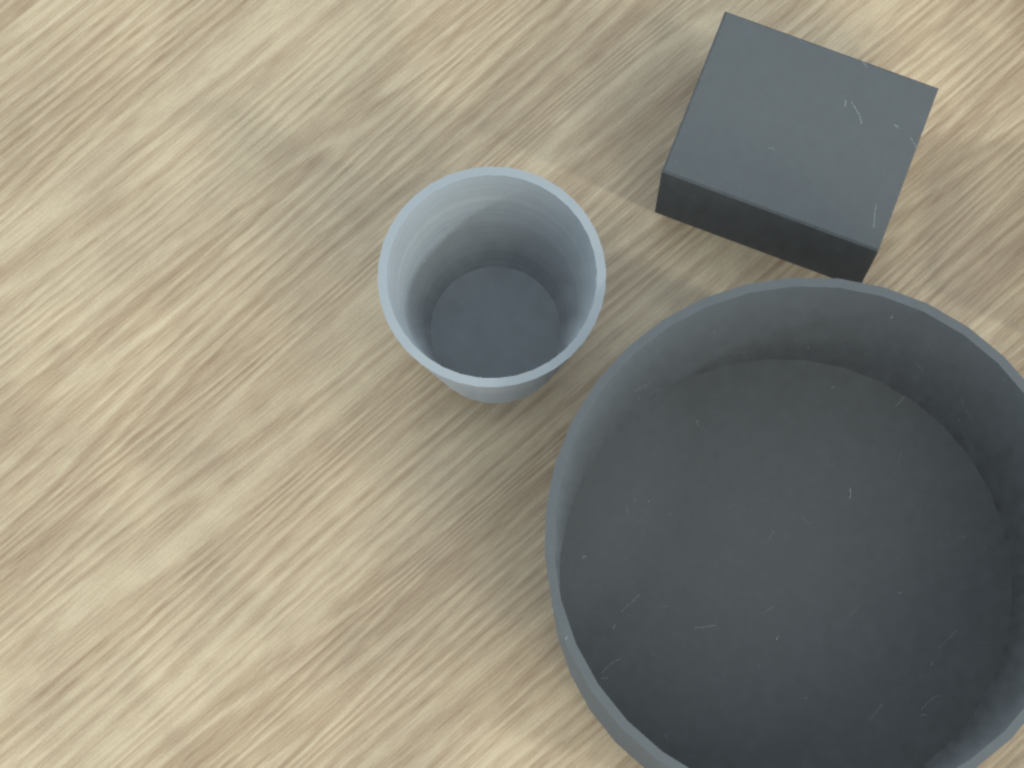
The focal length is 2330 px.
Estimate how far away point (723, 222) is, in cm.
83.2
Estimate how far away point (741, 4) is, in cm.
87.0
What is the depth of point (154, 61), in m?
0.867
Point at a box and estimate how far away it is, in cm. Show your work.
Pixel: (793, 149)
Edge pixels: (686, 109), (900, 188)
Apparent size = √((900 - 686)² + (188 - 109)²) = 228 px
Physical size ≈ 7.9 cm
Distance from the camera = focal length · physical size / apparent size = 2330 · 7.9 / 228 = 80.7 cm
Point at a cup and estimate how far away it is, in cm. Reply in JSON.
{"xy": [492, 281], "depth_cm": 84.3}
